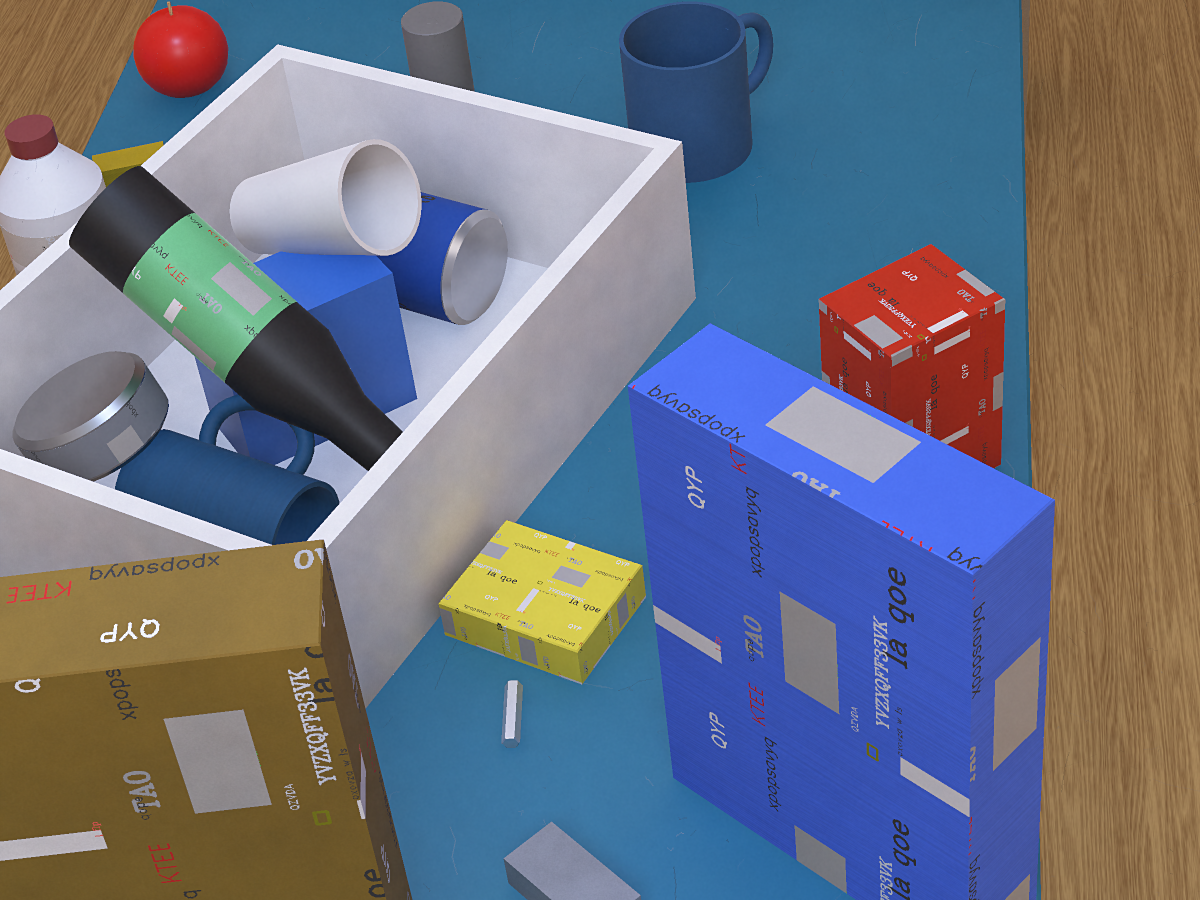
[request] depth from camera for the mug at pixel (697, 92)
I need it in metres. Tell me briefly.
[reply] 1.52 m or so.
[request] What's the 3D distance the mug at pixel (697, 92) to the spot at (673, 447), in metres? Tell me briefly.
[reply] Close to 0.56 m.
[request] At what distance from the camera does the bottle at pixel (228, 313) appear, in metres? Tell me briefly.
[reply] Its depth is about 1.26 m.
